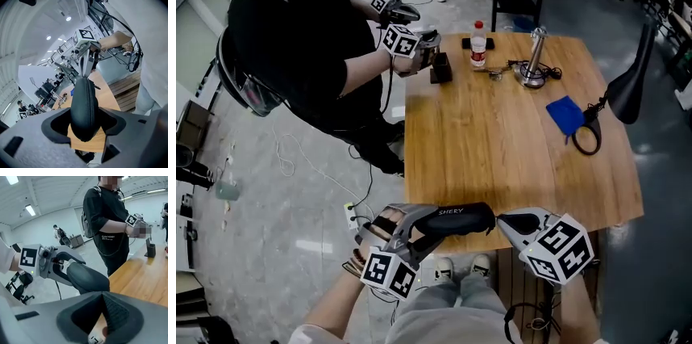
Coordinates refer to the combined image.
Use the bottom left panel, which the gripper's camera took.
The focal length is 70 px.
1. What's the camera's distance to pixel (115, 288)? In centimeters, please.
The camera is 39.6 centimeters from pixel (115, 288).
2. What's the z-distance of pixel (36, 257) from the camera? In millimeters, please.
205 millimeters, roughly.
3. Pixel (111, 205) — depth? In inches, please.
Looks like 18.3 inches.
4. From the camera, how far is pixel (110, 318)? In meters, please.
That's 0.077 meters.
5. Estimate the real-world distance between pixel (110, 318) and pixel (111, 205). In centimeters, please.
It's about 68.1 centimeters.
